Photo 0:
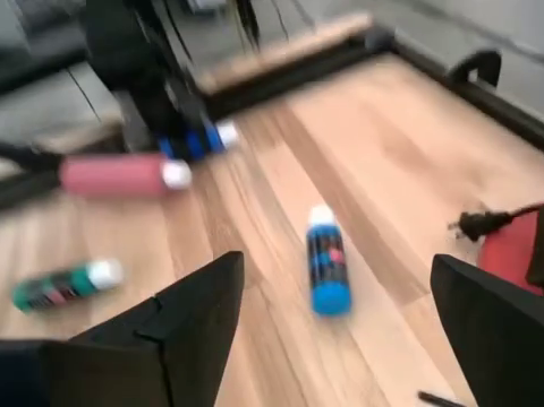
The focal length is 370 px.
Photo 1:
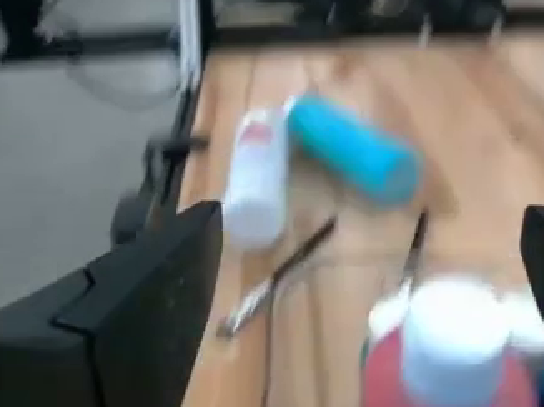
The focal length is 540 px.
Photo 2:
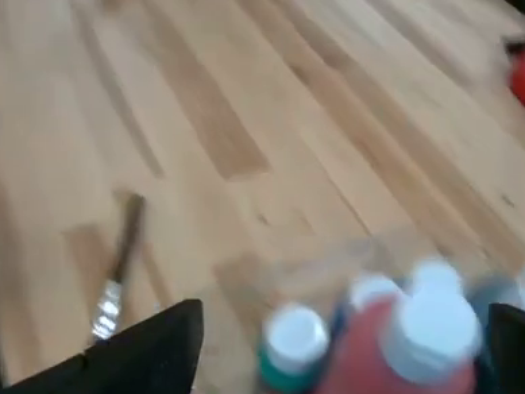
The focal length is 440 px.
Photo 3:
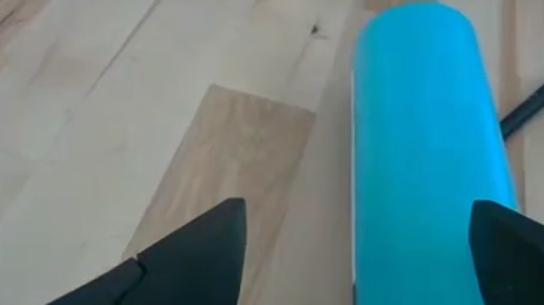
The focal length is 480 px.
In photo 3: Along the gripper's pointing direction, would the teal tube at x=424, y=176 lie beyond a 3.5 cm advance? nope
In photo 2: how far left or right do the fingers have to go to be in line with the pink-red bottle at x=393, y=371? Just about 1.9 cm right.
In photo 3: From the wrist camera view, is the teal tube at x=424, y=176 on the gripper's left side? nope
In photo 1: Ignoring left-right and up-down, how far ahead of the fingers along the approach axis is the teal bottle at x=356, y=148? The teal bottle at x=356, y=148 is 34.2 cm ahead.
